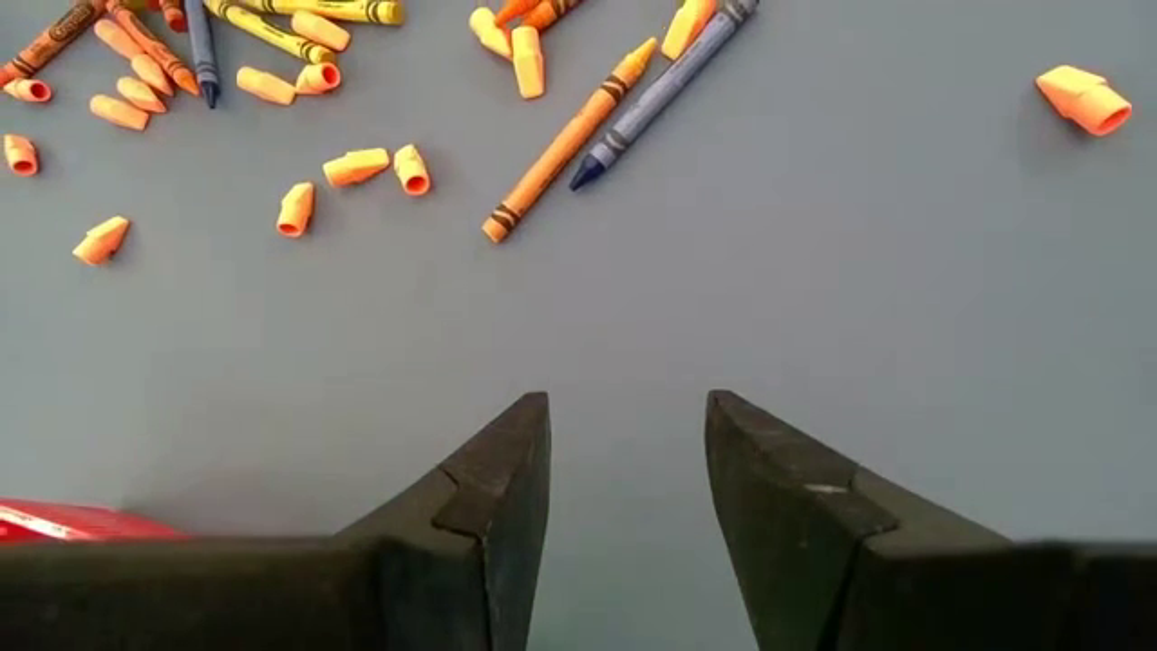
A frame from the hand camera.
Q: How long is the orange stub at [1087, 102], as best you can tell?
A: 2.4 cm
Q: How far is the blue crayon at [644, 114] from where the picture was taken?
A: 20.6 cm
Q: Can you estimate how far the orange stub at [1087, 102] is from the orange crayon at [620, 82]?
A: 13.9 cm
